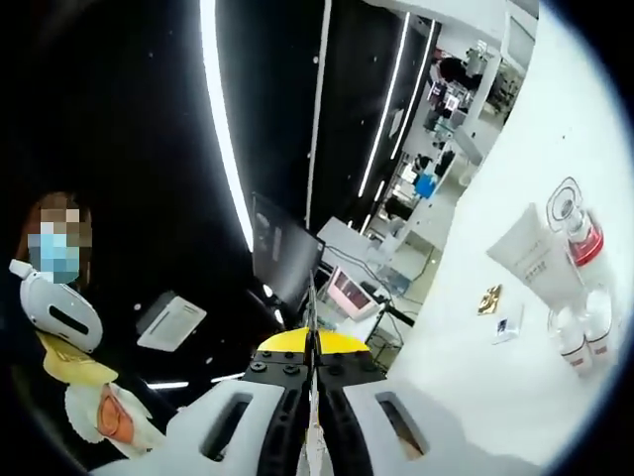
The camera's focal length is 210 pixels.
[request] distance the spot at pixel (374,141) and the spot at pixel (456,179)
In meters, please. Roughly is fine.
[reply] 2.77 meters.
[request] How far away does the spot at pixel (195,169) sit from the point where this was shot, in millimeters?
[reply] 1816 millimeters.
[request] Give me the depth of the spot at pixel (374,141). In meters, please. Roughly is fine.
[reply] 4.44 meters.
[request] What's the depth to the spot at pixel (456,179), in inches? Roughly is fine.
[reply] 86 inches.
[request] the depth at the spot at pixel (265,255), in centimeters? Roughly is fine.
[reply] 99 centimeters.
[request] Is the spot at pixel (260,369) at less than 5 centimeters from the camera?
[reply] No.
